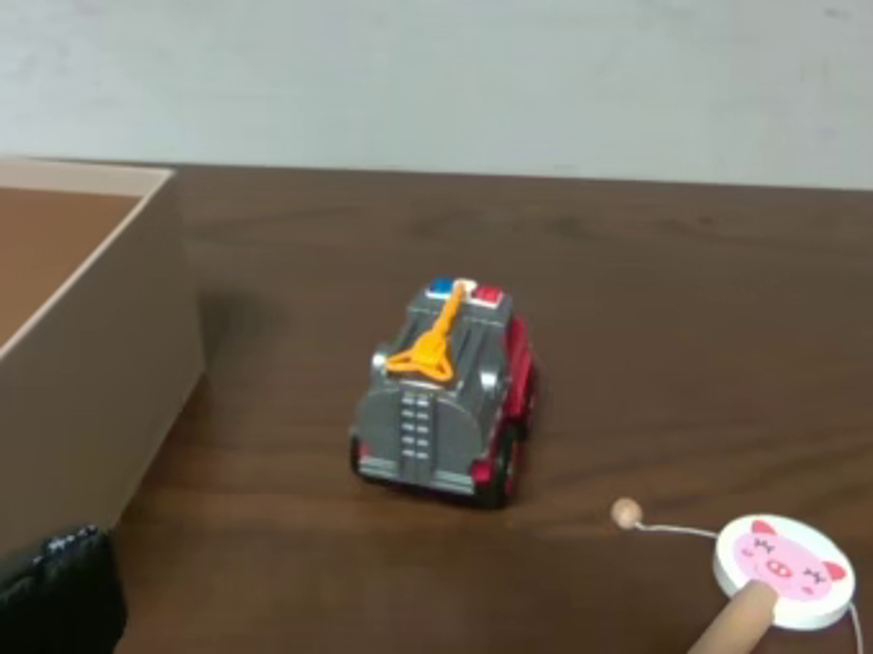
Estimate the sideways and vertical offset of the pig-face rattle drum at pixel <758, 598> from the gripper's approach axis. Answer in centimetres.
Right: 8.6 cm, then down: 14.3 cm

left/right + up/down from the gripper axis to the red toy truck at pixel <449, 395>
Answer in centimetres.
Left: 2.0 cm, then down: 8.2 cm

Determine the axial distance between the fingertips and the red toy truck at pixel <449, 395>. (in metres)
0.179 m

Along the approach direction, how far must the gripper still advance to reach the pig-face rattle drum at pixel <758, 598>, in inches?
5.8 in

